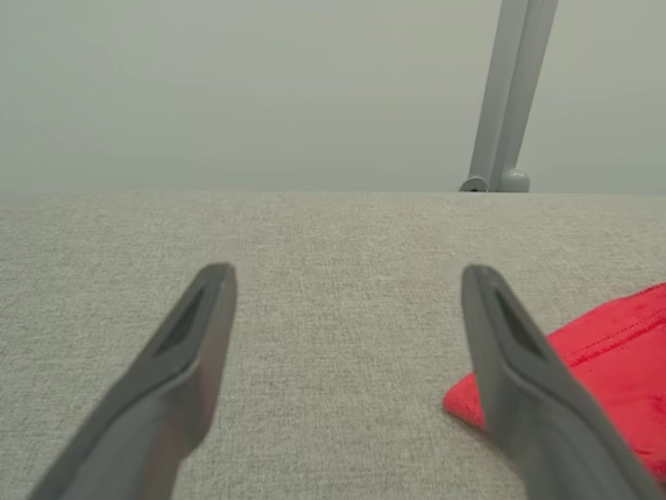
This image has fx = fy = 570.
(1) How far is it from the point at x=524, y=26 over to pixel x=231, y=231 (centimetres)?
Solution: around 48.3cm
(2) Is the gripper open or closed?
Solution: The gripper is open, with its two fingers spread apart.
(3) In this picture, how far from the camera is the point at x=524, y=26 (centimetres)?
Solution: around 65.4cm
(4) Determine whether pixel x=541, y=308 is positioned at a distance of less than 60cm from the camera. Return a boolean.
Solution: true
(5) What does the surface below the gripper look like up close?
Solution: Fine, speckled, fabric-like texture
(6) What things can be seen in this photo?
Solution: Two gripper fingers, a red cloth item, a grey textured surface, grey metal bars and a pale wall or panel
